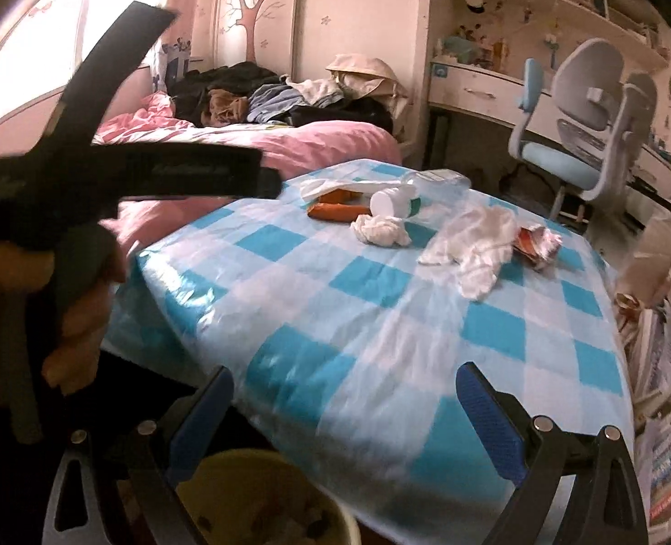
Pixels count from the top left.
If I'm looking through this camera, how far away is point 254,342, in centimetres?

The camera is 17.2 cm from point 254,342.

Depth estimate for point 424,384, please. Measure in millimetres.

I'd estimate 152 mm.

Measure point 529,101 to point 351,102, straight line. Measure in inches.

Around 25.1 in.

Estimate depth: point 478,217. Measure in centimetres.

I'd estimate 26.4 cm.

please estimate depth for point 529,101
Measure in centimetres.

Maybe 53.0 cm.

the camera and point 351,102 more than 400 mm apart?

yes

